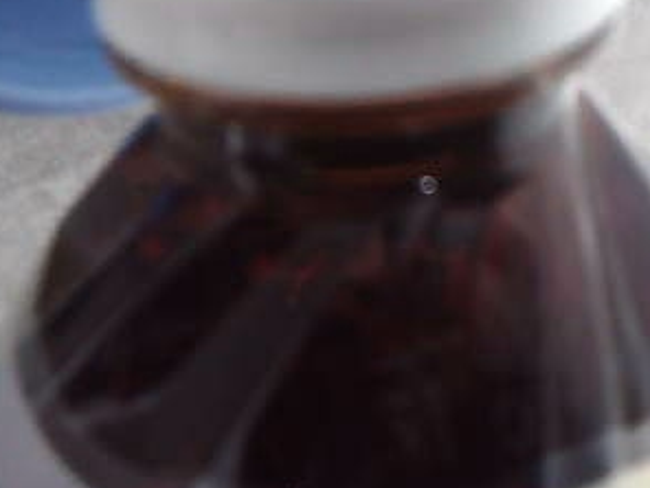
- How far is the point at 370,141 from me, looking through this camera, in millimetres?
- 89 mm
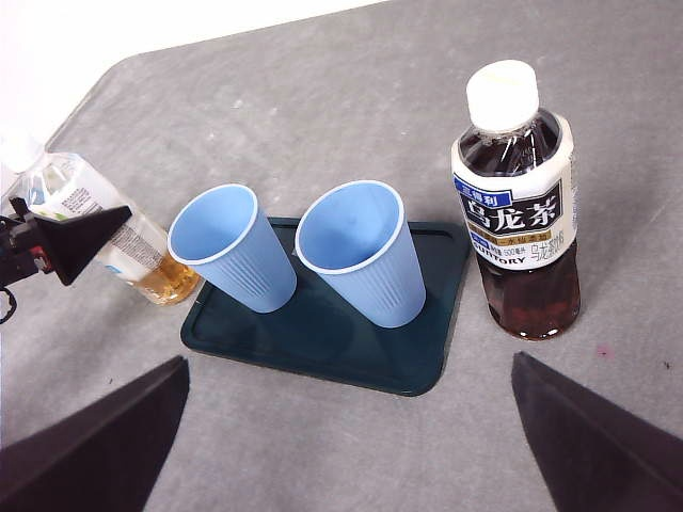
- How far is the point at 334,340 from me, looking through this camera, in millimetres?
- 420 mm
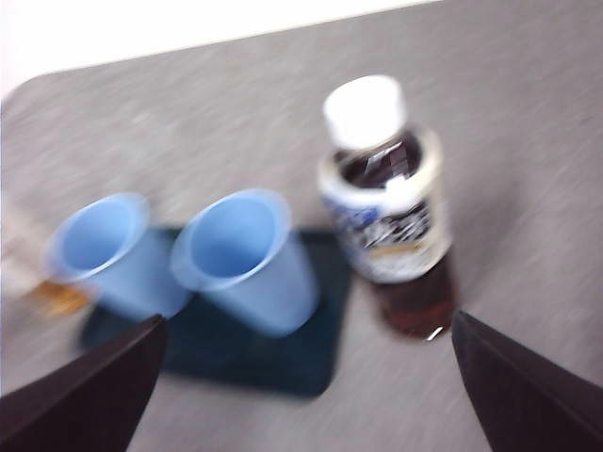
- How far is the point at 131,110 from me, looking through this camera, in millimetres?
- 688 mm
